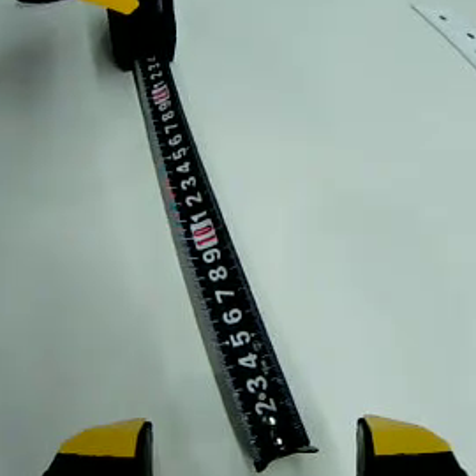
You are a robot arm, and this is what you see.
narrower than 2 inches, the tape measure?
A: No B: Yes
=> B
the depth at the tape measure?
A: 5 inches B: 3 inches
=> A
